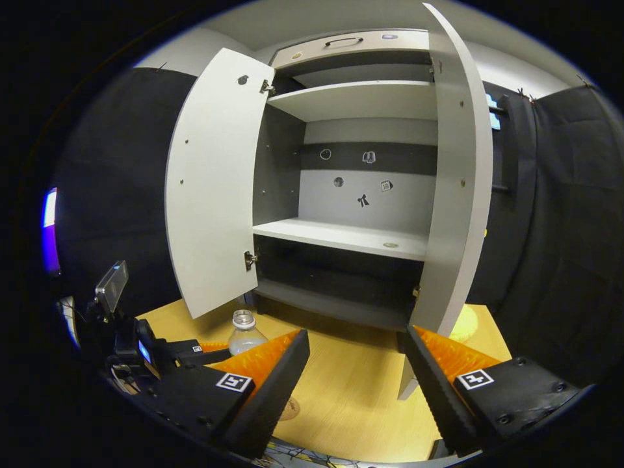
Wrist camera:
As seen in the photo, which lies farther from the camera: the spot at pixel column 385, row 304 or the spot at pixel column 398, row 279?
The spot at pixel column 398, row 279 sits farther back.

closer to camera: the spot at pixel column 192, row 327 or the spot at pixel column 247, row 302?
Closer: the spot at pixel column 192, row 327

I'd like the distance from the camera to the spot at pixel column 212, row 253.
About 18.6 inches.

Camera-to-spot at pixel column 485, row 299 range?
28.0 inches, roughly.

What's the depth of the spot at pixel column 387, row 386 in this frame?
The spot at pixel column 387, row 386 sits about 13.1 inches away.

